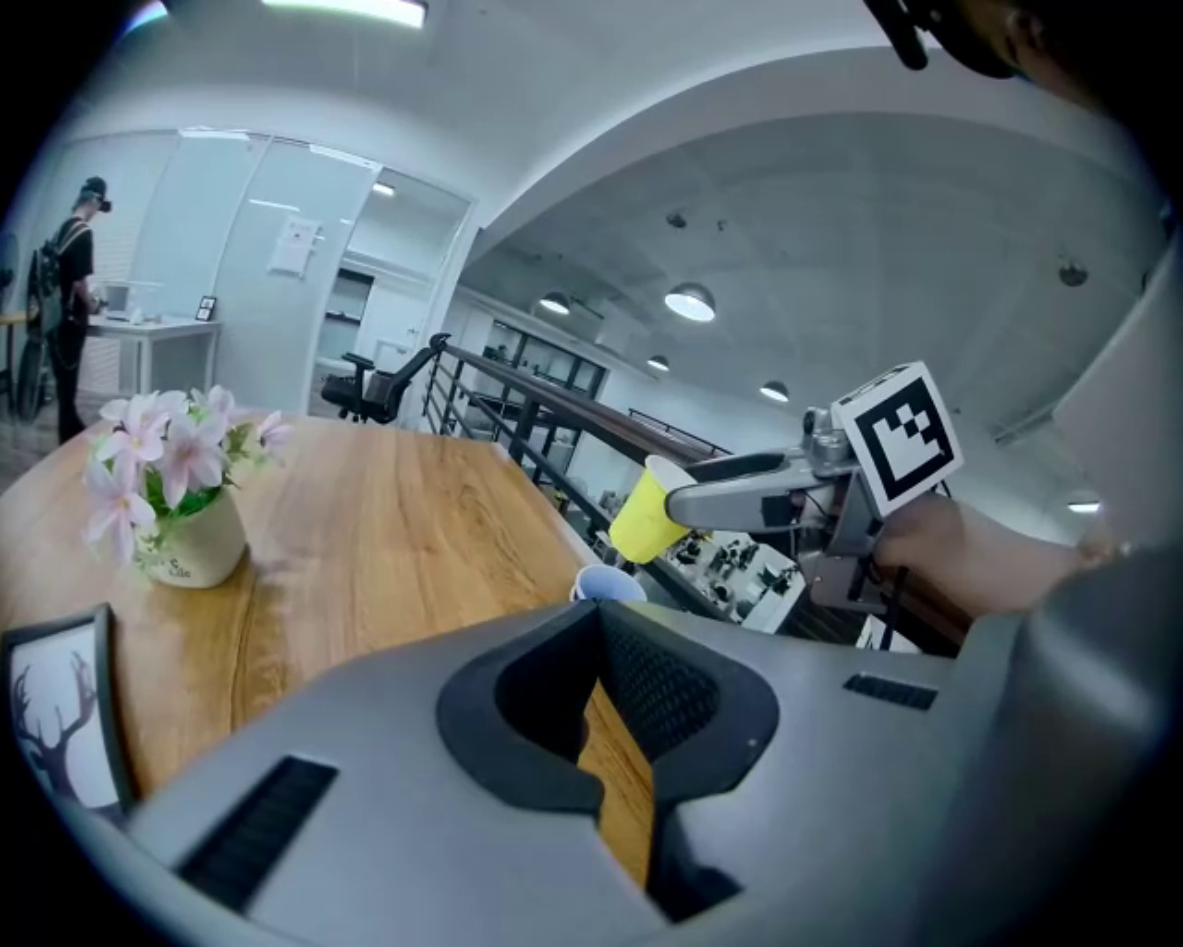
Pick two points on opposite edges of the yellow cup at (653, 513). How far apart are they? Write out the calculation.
Actual size ≈ 5.5 cm
Endpoints: (626, 498), (688, 532)
Size in the image = √((688 - 626)² + (532 - 498)²) = 71 px
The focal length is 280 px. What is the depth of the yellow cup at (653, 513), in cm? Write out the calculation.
Depth = focal length · actual size / size in the image = 280 · 5.5 / 71 = 21.7 cm
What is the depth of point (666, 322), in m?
5.24
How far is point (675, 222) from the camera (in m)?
2.18
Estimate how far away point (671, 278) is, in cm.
380.1
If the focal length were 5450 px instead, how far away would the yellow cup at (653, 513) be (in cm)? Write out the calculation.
Depth = focal length · actual size / size in the image = 5450 · 5.5 / 71 = 422.2 cm
